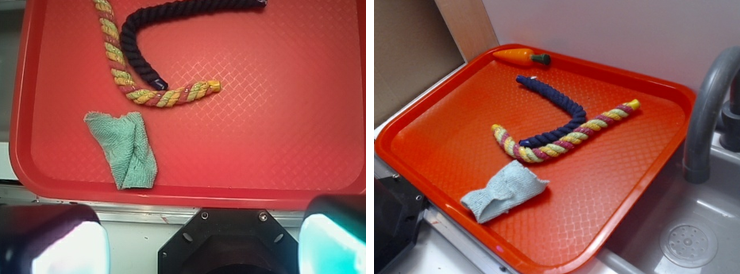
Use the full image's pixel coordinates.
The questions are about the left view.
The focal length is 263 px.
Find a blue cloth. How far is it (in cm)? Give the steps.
Location: (126, 148)
Edge pixels: (111, 115), (147, 187)
Span in the image = √((147 − 111)² + (187 − 115)²) = 80 px
Physical span ≈ 8.1 cm
Distance = focal length × physical span / span in the image = 263 × 8.1 / 80 = 26.6 cm
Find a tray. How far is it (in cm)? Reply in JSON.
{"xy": [286, 90], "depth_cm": 27.7}
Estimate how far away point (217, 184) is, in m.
0.268
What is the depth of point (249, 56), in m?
0.280
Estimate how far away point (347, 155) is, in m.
0.271
